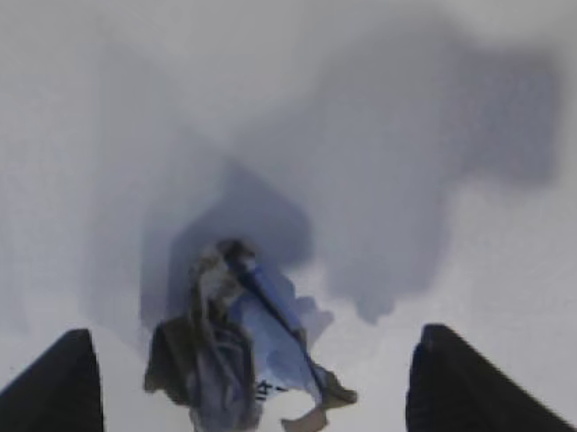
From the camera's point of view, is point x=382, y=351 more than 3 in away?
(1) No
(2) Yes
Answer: (2) Yes
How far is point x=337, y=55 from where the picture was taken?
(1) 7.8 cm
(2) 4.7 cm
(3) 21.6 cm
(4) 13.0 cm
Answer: (4) 13.0 cm
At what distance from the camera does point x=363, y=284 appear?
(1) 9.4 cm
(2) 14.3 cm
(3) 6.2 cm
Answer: (2) 14.3 cm
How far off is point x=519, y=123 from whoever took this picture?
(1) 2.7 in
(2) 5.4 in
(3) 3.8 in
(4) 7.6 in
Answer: (2) 5.4 in
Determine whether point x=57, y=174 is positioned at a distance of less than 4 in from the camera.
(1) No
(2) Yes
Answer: (1) No
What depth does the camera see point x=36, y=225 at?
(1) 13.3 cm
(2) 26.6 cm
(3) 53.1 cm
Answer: (1) 13.3 cm
